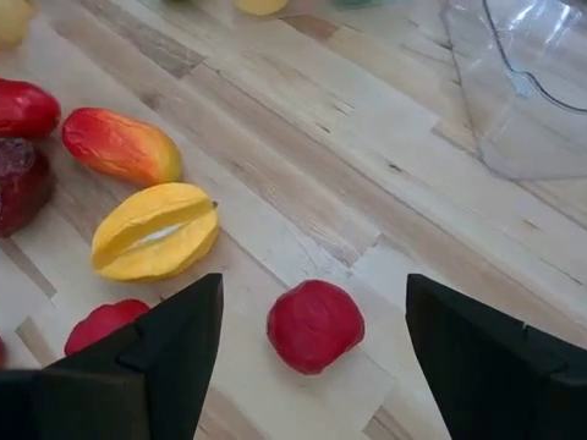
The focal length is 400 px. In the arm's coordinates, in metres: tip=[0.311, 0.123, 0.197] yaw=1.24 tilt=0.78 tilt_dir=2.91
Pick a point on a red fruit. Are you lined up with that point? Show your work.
Red fruit: pixel (312, 324)
Where the gripper would land, going straight down: (316, 349)
Offset right in the picture ~ -0.002 m
Offset up in the picture ~ 0.015 m
Picture right, in the arm's axes = (cos(yaw), sin(yaw)) = (cos(1.24), sin(1.24)) = (0.325, 0.946)
Picture up, in the arm's axes = (-sin(yaw), cos(yaw)) = (-0.946, 0.325)
Move = offset right * picture right + offset up * picture up = -0.002 * (0.325, 0.946) + 0.015 * (-0.946, 0.325) = (-0.015, 0.003) m
Target = tip + move = (0.311, 0.123) + (-0.015, 0.003) = (0.296, 0.126) m
Length of the move = sqrt((-0.015)**2 + 0.003**2) = 0.015 m
Lined up (within 0.02 m)? 0.015 < 0.02, so yes
